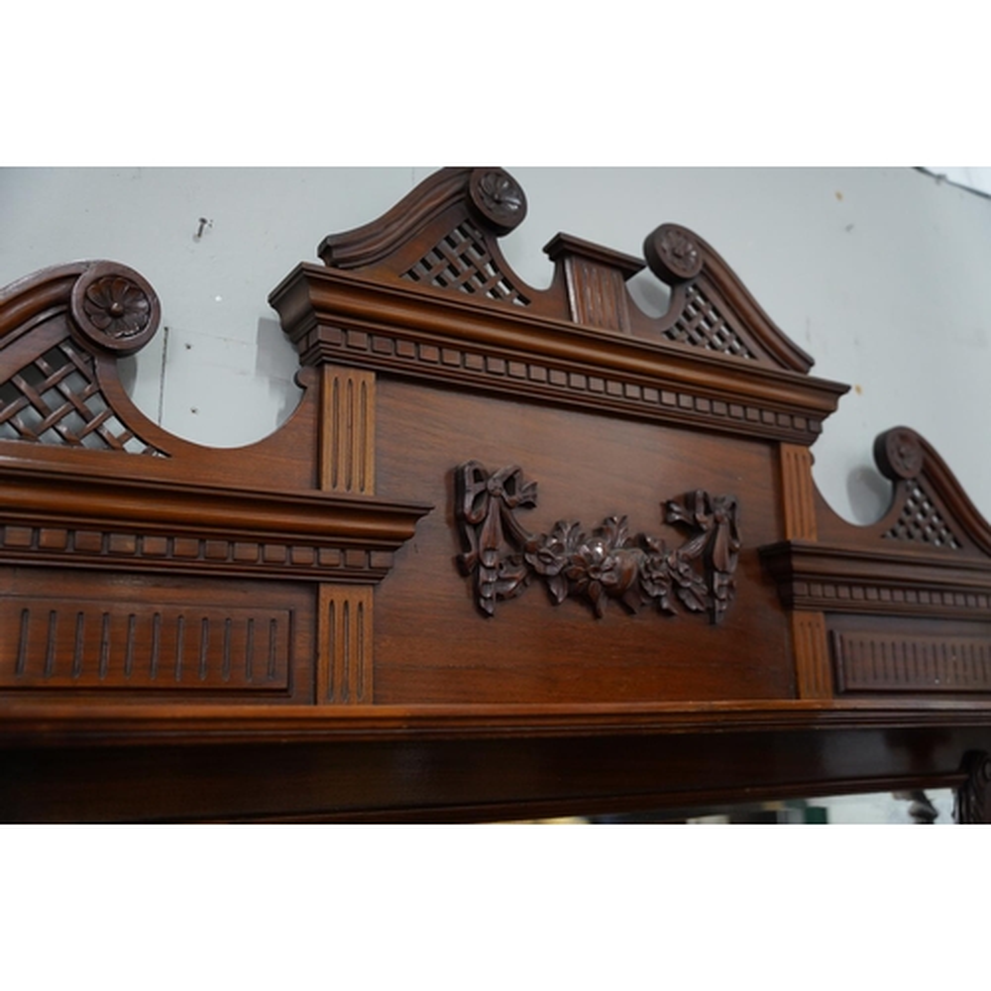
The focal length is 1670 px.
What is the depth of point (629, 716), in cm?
155.0
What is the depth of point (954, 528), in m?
2.005
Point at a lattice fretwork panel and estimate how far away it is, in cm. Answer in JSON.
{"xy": [464, 268], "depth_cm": 166.7}
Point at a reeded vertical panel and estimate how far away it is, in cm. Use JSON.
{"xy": [347, 431], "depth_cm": 154.4}
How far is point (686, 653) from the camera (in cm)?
171.3
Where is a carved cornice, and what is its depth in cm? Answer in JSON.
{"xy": [542, 357], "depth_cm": 167.2}
